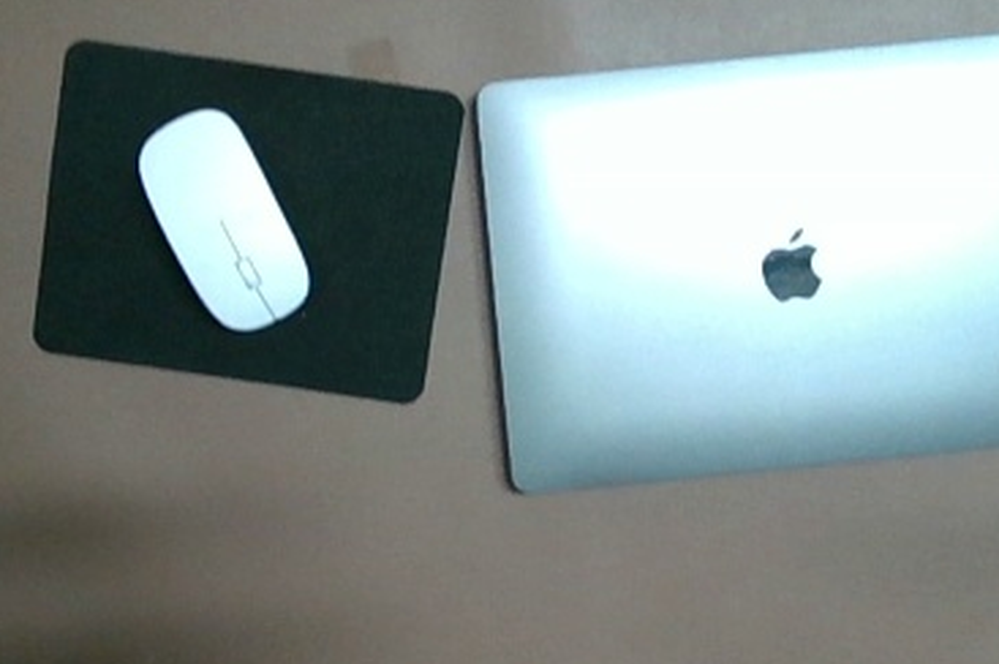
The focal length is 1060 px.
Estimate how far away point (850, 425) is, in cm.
55.0
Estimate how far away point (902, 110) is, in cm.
53.4
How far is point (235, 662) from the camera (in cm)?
56.7
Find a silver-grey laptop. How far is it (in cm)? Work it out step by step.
Location: (788, 262)
Edges: (770, 59), (808, 463)
Span in pixels = sqrt((808 - 770)^2 + (463 - 59)^2) = 406 px
Actual span: about 20.8 cm
Depth = focal length * actual span / span in pixels = 1060 * 20.8 / 406 = 54.3 cm
